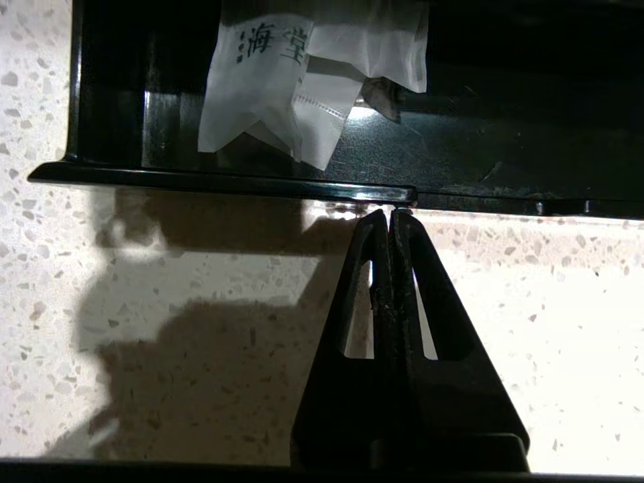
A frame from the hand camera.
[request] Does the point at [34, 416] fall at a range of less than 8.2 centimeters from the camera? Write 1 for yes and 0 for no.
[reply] 0
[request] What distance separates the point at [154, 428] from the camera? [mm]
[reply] about 153 millimeters
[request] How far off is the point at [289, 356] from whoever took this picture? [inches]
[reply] about 6.2 inches
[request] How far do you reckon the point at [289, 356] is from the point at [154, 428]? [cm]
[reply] about 5.2 centimeters
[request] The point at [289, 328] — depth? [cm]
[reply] about 15.7 centimeters
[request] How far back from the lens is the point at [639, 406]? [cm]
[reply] about 16.9 centimeters
